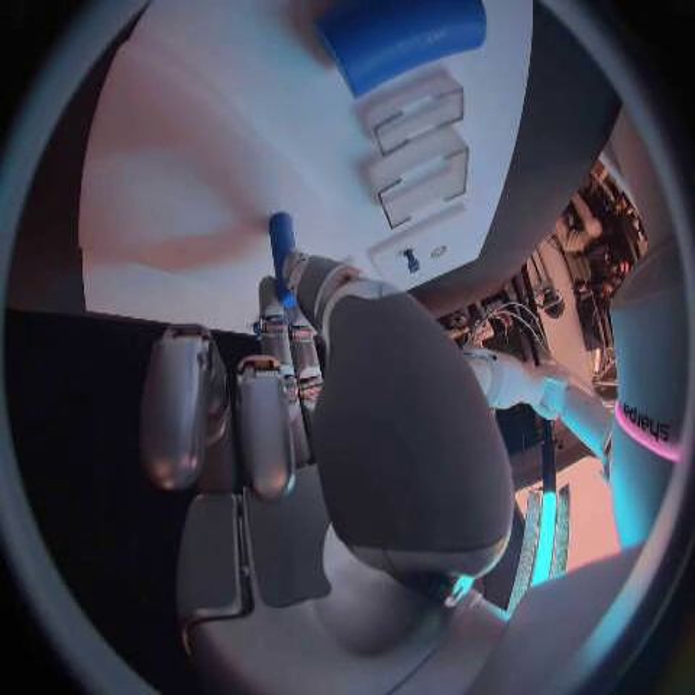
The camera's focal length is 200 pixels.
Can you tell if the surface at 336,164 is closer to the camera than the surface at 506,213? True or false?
True.
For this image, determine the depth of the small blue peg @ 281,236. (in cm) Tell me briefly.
11.7 centimetres, roughly.
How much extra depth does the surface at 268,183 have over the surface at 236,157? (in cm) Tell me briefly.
Estimated 2.3 centimetres.
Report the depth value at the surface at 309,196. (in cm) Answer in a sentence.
I'd say 11.5 centimetres.
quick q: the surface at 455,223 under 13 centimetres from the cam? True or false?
False.
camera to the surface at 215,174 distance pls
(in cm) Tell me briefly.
Approximately 7.6 centimetres.
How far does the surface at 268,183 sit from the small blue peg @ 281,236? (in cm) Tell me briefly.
Roughly 2.9 centimetres in a straight line.
